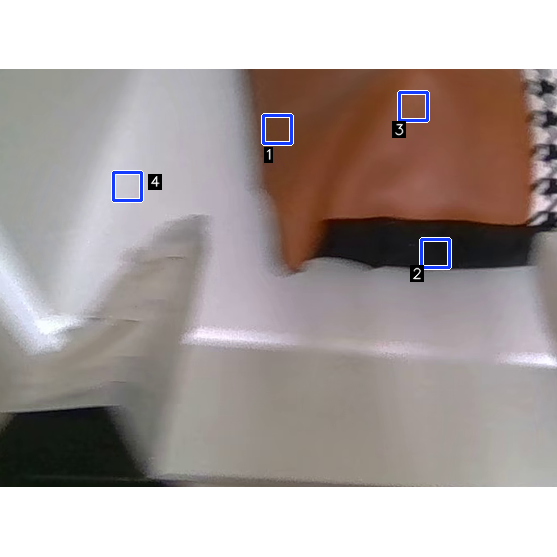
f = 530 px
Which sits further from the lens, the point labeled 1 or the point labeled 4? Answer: the point labeled 4
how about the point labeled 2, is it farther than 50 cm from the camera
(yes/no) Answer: no
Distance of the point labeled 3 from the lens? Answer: 30.8 cm
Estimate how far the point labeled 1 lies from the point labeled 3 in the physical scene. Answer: 8.2 cm
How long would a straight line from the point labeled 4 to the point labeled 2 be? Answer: 22.7 cm
